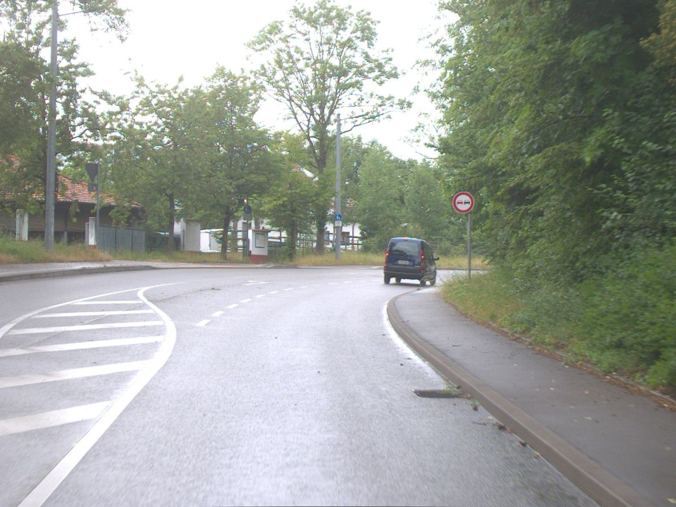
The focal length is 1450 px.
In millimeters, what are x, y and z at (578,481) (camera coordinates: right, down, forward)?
(1499, 1417, 9056)

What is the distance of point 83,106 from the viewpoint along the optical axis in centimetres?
5103

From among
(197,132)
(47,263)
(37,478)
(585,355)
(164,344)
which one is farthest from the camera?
(197,132)

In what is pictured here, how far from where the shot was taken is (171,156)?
62058 mm

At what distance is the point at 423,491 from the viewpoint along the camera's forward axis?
8.62 m

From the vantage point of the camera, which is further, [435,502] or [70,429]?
[70,429]

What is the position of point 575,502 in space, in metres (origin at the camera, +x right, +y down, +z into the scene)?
(1.36, 1.42, 8.32)

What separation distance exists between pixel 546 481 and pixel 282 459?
6.06 ft

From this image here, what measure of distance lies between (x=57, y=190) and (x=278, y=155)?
1746 centimetres

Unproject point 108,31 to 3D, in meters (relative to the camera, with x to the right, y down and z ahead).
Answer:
(-6.80, -6.54, 42.83)

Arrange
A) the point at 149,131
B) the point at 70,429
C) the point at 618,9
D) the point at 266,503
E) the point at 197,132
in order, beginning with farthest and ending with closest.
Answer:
1. the point at 197,132
2. the point at 149,131
3. the point at 618,9
4. the point at 70,429
5. the point at 266,503

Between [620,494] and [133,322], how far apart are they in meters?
15.5

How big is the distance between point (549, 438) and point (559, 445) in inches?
11.4

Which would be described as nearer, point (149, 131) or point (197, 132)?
point (149, 131)

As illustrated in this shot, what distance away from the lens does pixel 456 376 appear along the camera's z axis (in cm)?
1575

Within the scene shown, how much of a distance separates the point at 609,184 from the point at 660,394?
682 cm

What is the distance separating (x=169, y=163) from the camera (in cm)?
6239

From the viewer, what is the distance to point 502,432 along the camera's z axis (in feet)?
37.1

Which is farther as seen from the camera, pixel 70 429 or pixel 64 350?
pixel 64 350

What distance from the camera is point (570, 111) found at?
64.6 feet

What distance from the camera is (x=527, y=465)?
386 inches

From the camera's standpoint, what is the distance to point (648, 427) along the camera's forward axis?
1084 centimetres

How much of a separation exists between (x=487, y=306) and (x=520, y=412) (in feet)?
47.8
